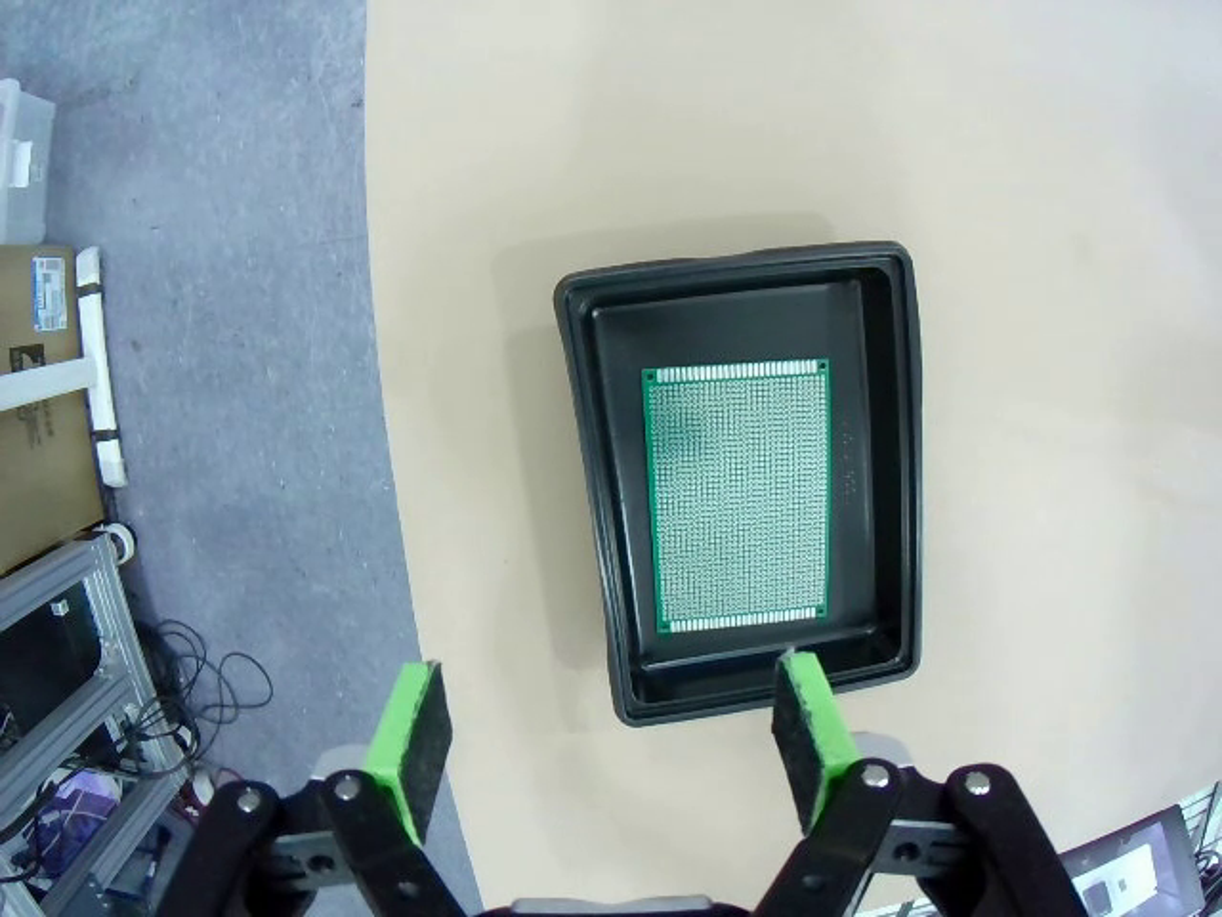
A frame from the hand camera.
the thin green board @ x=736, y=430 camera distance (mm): 284
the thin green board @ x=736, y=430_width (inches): 3.1
